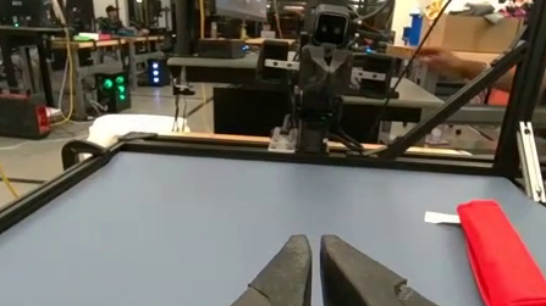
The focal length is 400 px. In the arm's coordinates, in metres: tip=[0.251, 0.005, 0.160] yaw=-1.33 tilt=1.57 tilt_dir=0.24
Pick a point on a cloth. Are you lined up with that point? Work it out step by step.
Cloth: at (524, 305)
Spot straight below the gripper: below the image
Offset right in the image: about 0.201 m
Offset up in the image: about 0.181 m
Image right, in the arm's axes = (cos(yaw), sin(yaw)) = (cos(-1.33), sin(-1.33)) = (0.238, -0.971)
Image up, in the arm's axes = (-sin(yaw), cos(yaw)) = (0.971, 0.238)
Move = offset right * image right + offset up * image up = 0.201 * (0.238, -0.971) + 0.181 * (0.971, 0.238) = (0.224, -0.152) m
Goal = tip + move = (0.251, 0.005) + (0.224, -0.152) = (0.475, -0.147) m
Distance to move = sqrt(0.224^2 + (-0.152)^2) = 0.271 m
Lined up (within 0.02 m)? 0.271 >= 0.02, so no
